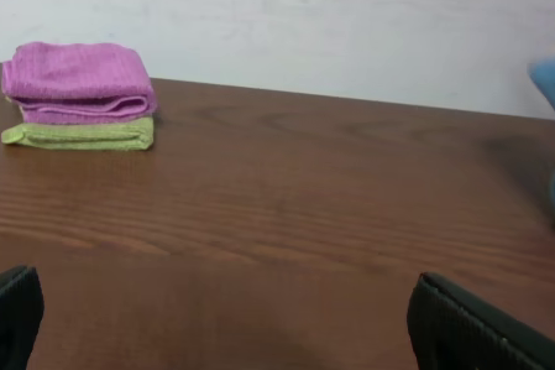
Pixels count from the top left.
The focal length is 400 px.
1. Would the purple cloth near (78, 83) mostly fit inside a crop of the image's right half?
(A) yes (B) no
B
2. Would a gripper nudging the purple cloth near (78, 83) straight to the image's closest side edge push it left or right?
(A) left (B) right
A
